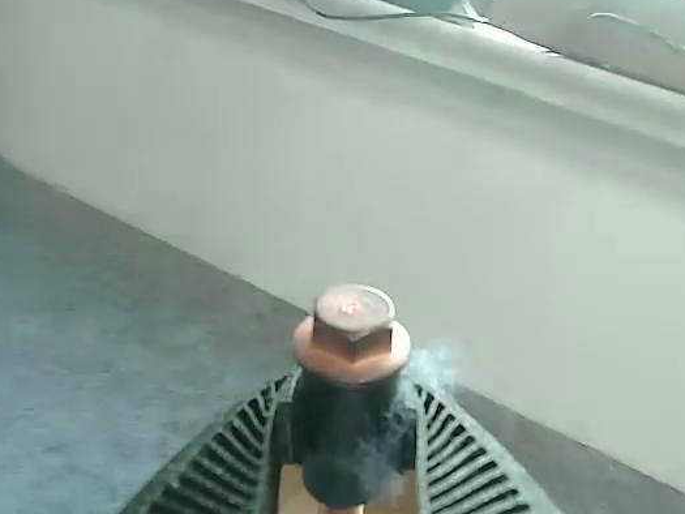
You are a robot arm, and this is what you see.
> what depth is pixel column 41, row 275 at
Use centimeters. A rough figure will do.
51
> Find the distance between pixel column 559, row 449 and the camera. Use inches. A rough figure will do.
17
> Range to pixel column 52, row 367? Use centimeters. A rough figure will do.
39
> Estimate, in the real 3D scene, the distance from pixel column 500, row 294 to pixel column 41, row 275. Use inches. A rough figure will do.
15
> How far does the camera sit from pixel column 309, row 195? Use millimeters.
516
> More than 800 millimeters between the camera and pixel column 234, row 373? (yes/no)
no
